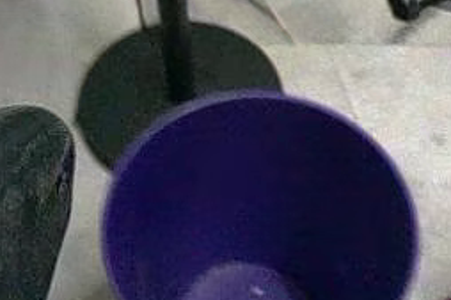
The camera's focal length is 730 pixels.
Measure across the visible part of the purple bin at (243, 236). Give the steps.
True span ≈ 26.9 cm
Opposite edges: (103, 236), (416, 236)
Span in the image = 416 − 103 = 313 px
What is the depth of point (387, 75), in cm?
104.3
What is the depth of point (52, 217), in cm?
9.3
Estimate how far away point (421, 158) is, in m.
0.973
